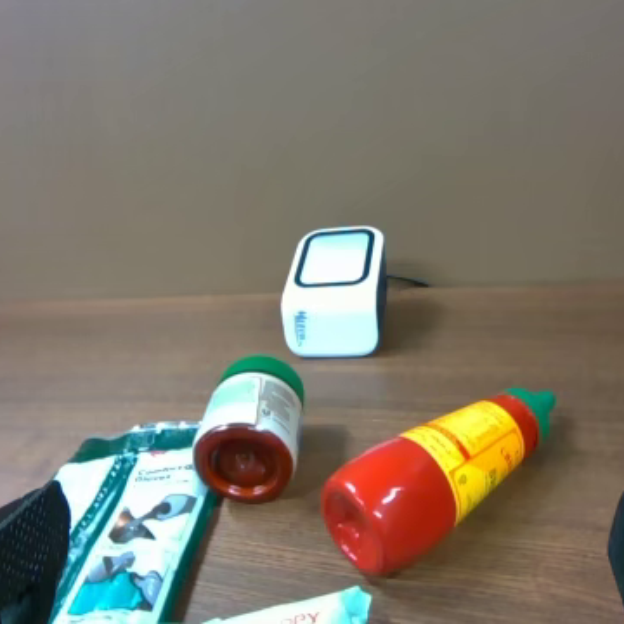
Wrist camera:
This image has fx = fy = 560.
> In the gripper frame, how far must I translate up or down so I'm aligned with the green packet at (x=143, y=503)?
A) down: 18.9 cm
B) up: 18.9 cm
A
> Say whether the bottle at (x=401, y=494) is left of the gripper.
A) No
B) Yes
A
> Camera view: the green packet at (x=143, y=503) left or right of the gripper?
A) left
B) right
A
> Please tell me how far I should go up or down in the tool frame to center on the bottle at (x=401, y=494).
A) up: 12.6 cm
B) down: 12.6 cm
B
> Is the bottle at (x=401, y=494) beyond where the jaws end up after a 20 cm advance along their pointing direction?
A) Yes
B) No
B
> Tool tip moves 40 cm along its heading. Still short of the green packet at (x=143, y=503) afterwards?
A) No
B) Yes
A
